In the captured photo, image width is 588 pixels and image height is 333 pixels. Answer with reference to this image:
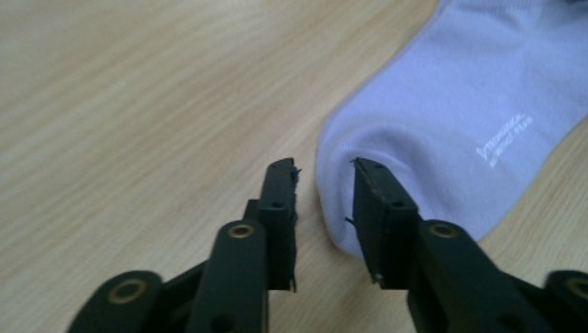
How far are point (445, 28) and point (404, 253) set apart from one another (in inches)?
5.38

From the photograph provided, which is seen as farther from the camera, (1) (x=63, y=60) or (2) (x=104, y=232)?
(1) (x=63, y=60)

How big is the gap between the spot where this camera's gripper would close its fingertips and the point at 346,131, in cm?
2.7

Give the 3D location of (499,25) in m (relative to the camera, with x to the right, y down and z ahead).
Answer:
(0.109, -0.075, 0.158)

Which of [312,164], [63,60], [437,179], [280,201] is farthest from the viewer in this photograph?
[63,60]

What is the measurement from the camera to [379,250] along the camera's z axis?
78 millimetres

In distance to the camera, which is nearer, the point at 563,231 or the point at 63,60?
the point at 563,231

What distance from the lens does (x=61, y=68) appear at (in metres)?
0.156

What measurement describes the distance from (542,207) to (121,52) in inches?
8.70

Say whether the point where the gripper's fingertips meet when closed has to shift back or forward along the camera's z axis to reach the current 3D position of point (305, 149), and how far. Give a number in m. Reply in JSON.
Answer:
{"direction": "forward", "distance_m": 0.028}

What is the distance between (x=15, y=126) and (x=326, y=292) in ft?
0.538

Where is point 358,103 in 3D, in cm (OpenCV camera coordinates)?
(2.9, -2.9, 13.7)

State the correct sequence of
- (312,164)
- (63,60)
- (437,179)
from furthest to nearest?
(63,60)
(312,164)
(437,179)

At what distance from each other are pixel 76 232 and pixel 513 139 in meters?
0.193

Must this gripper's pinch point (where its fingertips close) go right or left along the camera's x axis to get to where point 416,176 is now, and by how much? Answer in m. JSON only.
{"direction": "right", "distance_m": 0.038}

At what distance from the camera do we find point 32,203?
13.0 cm

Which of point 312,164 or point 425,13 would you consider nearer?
point 312,164

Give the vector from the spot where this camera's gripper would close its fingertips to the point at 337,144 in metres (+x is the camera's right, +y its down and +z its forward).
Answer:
(0.007, -0.016, 0.004)

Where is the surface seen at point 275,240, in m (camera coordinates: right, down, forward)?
(-0.005, 0.019, 0.077)

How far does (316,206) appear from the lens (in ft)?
0.394

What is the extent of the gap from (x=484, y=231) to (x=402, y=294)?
40 mm

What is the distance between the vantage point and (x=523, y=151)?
0.426ft

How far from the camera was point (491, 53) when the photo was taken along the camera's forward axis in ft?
0.508

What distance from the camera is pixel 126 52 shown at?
16.1 cm

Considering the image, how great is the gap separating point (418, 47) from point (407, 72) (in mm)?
20

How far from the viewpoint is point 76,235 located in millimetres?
126

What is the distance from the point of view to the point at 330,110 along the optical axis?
0.150 m
